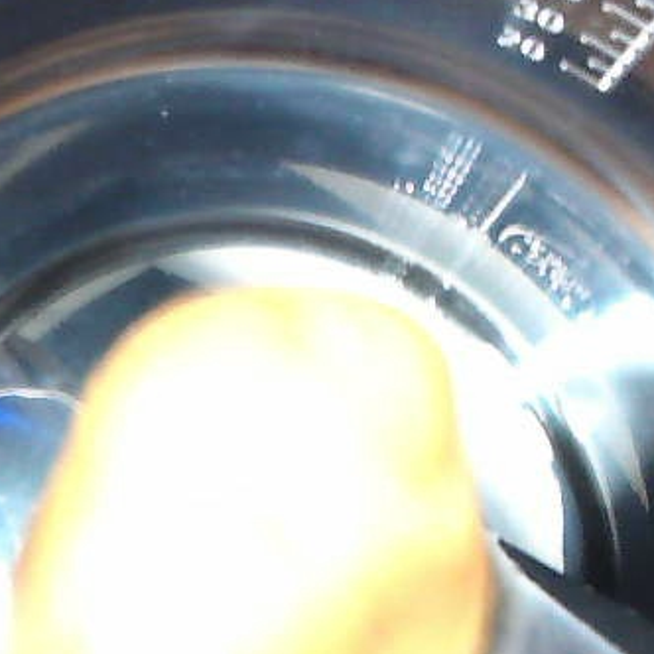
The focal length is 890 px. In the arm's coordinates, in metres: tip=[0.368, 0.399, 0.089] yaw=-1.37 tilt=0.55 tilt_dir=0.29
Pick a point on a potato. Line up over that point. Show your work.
Potato: at (249, 582)
Where the gripper would land: (203, 550)
Offset right in the image ~ 0.007 m
Offset up in the image ~ -0.002 m
Image right, in the arm's axes = (cos(yaw), sin(yaw)) = (cos(-1.37), sin(-1.37)) = (0.199, -0.980)
Image up, in the arm's axes = (-sin(yaw), cos(yaw)) = (0.980, 0.199)
Move = offset right * image right + offset up * image up = 0.007 * (0.199, -0.980) + (-0.002) * (0.980, 0.199) = (-0.001, -0.007) m
New position = tip + move = (0.368, 0.399) + (-0.001, -0.007) = (0.367, 0.392) m
Length of the move = sqrt((-0.001)**2 + (-0.007)**2) = 0.007 m
Lined up before moving (within 0.02 m)? 0.007 < 0.02, so yes
